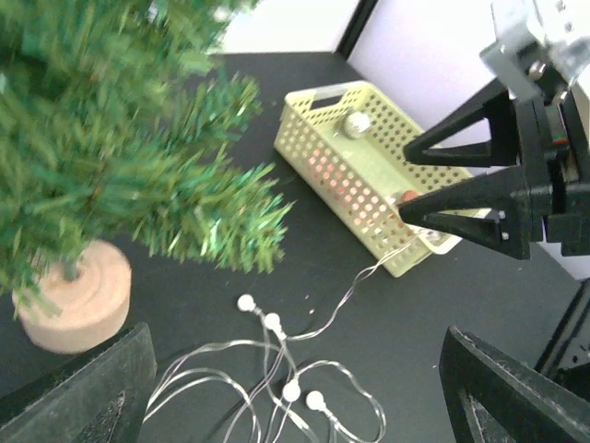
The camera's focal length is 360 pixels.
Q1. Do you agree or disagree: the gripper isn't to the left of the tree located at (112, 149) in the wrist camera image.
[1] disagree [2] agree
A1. [2] agree

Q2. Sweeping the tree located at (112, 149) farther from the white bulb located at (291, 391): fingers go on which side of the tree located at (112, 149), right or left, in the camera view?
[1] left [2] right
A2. [2] right

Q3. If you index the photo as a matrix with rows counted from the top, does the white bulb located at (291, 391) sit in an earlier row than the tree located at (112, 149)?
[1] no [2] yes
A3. [1] no

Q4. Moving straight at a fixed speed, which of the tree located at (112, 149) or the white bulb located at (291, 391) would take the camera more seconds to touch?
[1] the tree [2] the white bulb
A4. [2] the white bulb

